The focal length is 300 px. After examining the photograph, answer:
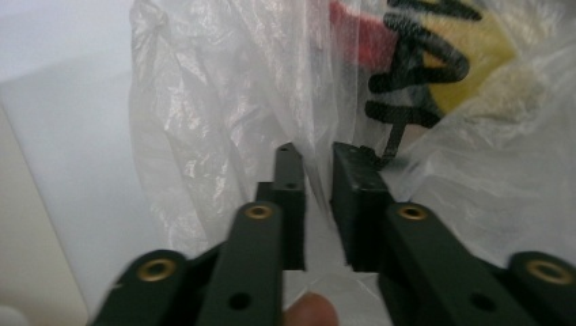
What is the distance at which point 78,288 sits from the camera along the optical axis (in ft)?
0.355

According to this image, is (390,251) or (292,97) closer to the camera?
(390,251)

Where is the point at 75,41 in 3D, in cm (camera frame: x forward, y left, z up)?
(18.9, 13.8, 7.9)

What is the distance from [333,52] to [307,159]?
43 mm

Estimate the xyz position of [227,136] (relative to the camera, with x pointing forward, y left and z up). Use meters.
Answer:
(0.126, 0.026, 0.011)

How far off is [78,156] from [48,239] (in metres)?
0.043

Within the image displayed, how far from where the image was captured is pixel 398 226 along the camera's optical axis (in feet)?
0.212

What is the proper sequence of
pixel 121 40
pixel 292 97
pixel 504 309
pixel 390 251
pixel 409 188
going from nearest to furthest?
pixel 504 309, pixel 390 251, pixel 292 97, pixel 409 188, pixel 121 40

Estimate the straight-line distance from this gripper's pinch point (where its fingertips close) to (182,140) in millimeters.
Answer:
59

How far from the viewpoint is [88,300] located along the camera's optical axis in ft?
0.356

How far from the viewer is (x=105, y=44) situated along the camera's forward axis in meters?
0.189

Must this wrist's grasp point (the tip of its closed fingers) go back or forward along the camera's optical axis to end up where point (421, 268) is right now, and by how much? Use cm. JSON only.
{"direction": "back", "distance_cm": 6.0}

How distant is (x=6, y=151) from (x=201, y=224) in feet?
0.343

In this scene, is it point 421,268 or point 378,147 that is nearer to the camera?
point 421,268

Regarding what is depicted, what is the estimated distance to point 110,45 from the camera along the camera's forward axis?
188 millimetres

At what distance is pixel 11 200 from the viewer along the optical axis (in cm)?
12.3

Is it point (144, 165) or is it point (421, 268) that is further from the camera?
point (144, 165)

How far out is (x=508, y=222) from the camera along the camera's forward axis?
0.129 m

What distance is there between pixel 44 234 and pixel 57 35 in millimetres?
144

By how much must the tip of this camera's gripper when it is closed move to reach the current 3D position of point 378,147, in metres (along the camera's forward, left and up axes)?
(0.018, -0.031, 0.015)

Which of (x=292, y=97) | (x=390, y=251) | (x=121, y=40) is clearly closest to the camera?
(x=390, y=251)

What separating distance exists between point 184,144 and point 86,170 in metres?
0.054

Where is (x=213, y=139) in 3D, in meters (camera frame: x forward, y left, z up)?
(0.126, 0.032, 0.010)

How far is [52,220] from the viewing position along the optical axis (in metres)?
0.124

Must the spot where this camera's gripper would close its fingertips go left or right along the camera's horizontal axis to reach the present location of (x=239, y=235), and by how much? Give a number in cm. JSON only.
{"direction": "left", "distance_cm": 2.0}

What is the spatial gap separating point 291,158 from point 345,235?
32 mm

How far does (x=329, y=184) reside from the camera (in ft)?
0.333
